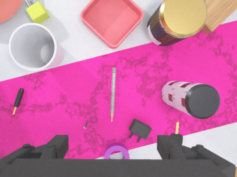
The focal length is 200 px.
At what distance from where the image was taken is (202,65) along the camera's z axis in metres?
0.429

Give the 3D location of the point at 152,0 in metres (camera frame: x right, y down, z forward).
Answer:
(0.070, -0.183, 0.413)

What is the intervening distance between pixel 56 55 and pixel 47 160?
259 mm

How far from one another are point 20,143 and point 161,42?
35.8 cm

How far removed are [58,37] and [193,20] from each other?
0.259 metres

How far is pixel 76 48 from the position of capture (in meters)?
0.410

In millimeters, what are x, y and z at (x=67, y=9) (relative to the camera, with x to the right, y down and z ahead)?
(-104, -162, 403)

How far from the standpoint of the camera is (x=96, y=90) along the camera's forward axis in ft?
1.373

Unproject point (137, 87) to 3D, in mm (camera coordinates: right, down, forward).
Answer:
(41, -2, 424)

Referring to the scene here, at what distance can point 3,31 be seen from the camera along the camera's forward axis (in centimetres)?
39.9

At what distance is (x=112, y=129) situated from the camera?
42.7cm

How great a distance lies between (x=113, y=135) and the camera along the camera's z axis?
42.8cm

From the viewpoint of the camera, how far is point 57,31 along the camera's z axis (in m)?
0.405

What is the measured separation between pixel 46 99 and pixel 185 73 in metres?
0.299

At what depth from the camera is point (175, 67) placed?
0.425 meters

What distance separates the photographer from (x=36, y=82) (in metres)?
0.410
